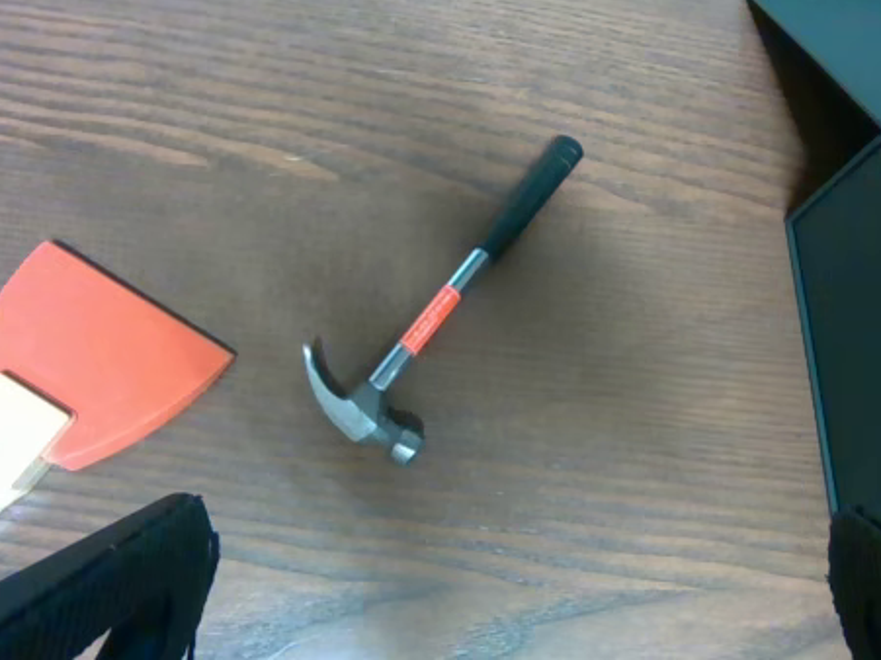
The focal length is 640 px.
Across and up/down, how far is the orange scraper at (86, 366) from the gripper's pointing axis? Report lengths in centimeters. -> 17.7 to the left, 6.1 down
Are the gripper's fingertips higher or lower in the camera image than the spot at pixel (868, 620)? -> higher
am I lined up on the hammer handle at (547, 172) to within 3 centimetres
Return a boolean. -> true
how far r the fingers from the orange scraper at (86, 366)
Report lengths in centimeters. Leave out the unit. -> 23.9
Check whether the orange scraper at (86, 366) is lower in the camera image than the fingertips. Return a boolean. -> false
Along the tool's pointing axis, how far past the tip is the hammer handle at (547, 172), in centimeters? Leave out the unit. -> 25.0
